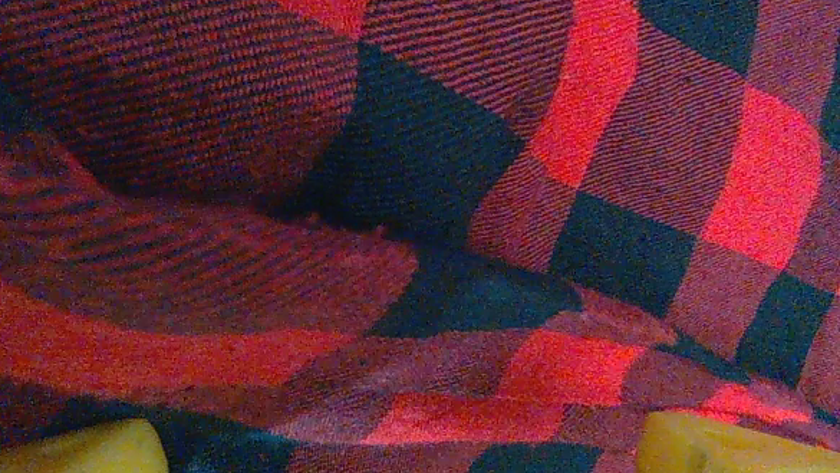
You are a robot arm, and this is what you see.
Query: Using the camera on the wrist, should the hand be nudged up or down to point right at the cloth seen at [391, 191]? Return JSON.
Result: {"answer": "up"}
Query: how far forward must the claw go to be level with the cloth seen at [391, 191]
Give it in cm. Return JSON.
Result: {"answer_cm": 2.1}
